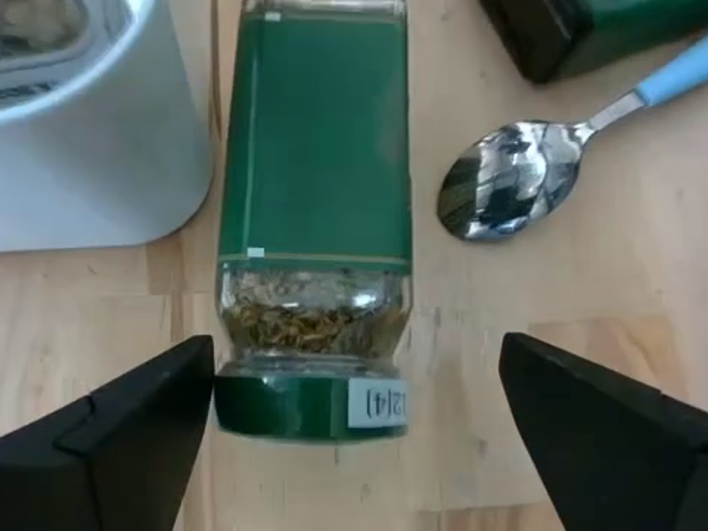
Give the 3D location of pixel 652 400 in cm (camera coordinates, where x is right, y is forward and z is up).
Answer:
(4.6, 7.7, -2.1)

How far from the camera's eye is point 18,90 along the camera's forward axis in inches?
2.38

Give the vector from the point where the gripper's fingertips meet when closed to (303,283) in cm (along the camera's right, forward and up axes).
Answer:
(-1.2, -1.3, 1.6)

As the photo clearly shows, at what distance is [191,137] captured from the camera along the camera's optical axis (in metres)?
0.112

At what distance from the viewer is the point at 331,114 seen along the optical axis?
0.106m

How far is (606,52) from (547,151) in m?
0.041

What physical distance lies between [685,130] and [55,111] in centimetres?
18.3

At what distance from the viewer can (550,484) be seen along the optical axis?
0.301 ft

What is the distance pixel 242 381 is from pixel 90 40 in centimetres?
6.2

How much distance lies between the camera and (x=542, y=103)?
16.2 centimetres

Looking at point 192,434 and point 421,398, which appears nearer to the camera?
point 192,434

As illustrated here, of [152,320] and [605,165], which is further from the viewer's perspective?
[605,165]

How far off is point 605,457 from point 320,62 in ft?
0.314

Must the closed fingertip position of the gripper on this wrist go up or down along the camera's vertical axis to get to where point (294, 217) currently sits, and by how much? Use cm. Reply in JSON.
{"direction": "up", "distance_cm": 3.0}

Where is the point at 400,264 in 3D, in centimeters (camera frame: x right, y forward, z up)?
(0.9, 10.1, 0.0)

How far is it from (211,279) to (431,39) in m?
0.109

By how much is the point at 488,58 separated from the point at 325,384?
12.9 centimetres

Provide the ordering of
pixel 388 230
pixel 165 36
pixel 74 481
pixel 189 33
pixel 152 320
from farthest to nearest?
pixel 189 33
pixel 152 320
pixel 388 230
pixel 165 36
pixel 74 481

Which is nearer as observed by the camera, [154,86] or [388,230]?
[154,86]

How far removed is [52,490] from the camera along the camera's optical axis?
4.9 cm

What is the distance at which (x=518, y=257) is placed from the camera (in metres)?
0.149

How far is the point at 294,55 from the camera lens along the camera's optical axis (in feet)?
0.358

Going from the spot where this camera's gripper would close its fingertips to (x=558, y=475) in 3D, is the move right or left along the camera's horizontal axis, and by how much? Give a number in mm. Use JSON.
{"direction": "right", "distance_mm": 36}

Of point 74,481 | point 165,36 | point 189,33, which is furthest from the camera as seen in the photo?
point 189,33

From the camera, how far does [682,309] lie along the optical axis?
0.150m

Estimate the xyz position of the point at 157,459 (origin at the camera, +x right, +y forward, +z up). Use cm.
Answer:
(-3.2, 7.5, -3.2)

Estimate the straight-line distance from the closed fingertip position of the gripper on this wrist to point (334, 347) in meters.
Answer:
0.015
